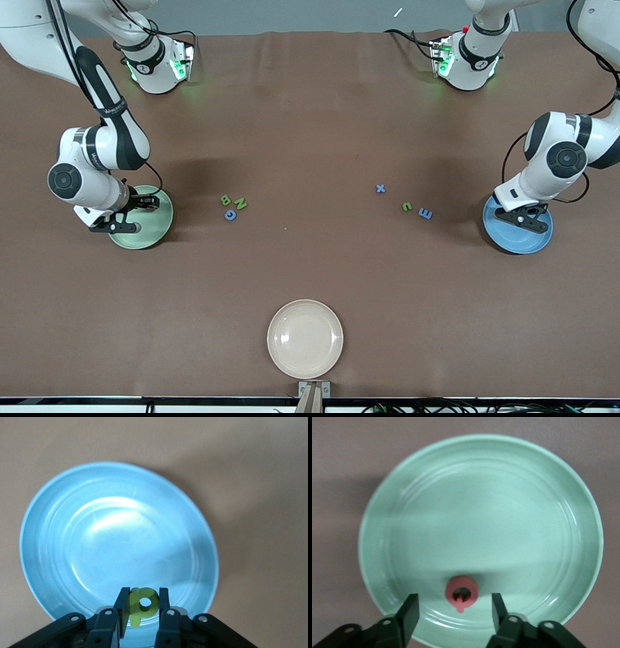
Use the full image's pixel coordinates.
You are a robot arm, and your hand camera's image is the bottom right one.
<question>For the next grasp on the mint green plate at x=480, y=479, shift left or shift right?</question>
<answer>Right</answer>
<question>The distance from the gripper fingertips to the pink letter at x=462, y=593 is what? (Unit: mm)</question>
<answer>19 millimetres</answer>
<question>The mint green plate at x=480, y=479 — depth? (Unit: mm)</question>
<answer>150 millimetres</answer>
<question>Up or down in my own frame, to aim at the mint green plate at x=480, y=479?</question>
<answer>Up</answer>
